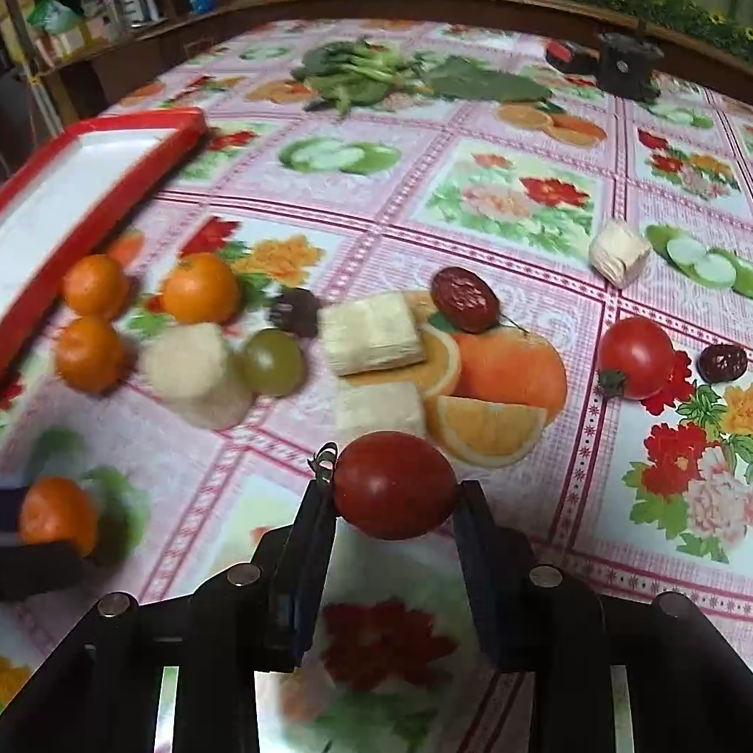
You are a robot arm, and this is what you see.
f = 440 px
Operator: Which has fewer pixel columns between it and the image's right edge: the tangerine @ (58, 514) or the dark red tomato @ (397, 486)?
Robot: the dark red tomato
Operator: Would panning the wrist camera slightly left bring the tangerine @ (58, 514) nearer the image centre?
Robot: yes
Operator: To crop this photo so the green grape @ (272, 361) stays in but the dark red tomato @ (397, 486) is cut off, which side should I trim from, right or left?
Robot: right
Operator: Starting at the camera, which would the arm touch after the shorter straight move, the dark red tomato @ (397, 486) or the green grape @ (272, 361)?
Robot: the dark red tomato
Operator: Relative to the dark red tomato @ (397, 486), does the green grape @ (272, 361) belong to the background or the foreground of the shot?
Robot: the background
